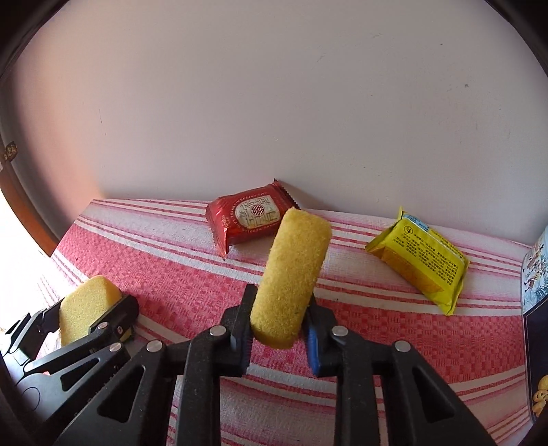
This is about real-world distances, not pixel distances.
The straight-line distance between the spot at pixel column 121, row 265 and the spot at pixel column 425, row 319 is 26 centimetres.
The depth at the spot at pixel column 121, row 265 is 16 centimetres.
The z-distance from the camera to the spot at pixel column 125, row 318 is 11 centimetres.
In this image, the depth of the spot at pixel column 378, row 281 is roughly 13 centimetres.
